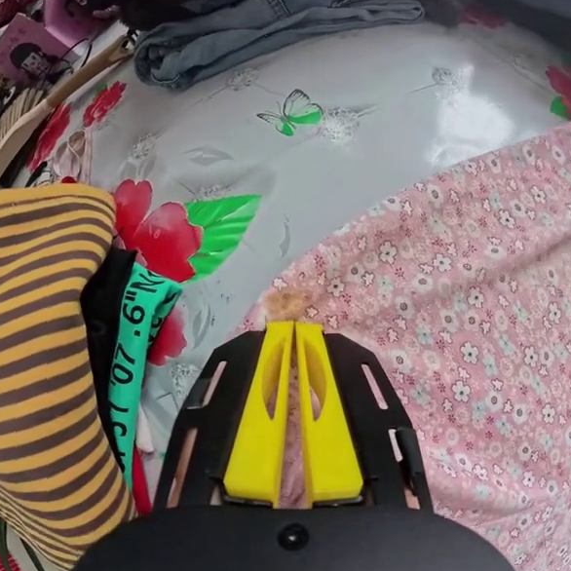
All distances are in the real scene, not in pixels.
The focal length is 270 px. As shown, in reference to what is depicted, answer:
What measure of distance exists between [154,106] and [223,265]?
10.47 inches

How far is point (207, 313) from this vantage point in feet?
0.791

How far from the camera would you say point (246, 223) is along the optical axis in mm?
243

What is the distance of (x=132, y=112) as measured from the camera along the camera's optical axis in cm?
32.2

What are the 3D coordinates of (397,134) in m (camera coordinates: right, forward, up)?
(0.099, 0.221, 0.141)

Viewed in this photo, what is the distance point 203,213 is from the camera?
25.7 cm

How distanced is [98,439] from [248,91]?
1.185 feet

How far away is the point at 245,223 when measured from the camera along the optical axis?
24.4 cm

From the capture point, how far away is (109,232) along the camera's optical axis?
204mm

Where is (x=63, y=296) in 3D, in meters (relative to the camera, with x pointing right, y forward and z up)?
(-0.145, 0.147, -0.002)

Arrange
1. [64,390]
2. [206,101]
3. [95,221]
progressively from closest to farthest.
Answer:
[64,390] < [95,221] < [206,101]

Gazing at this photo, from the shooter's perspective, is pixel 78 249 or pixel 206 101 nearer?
pixel 78 249

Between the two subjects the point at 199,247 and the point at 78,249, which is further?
the point at 199,247

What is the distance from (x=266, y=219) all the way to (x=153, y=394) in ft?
0.667

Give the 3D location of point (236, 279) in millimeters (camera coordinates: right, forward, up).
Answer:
(-43, 238, 6)

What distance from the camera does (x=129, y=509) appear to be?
153 millimetres

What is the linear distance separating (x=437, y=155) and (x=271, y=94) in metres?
0.182

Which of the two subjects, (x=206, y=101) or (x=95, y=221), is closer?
(x=95, y=221)

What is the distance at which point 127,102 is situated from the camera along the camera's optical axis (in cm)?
33.1

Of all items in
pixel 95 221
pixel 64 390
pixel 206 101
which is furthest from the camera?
pixel 206 101

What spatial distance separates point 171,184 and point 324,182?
0.533ft

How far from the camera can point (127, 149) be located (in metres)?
0.307

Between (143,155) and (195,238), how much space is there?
0.150 metres
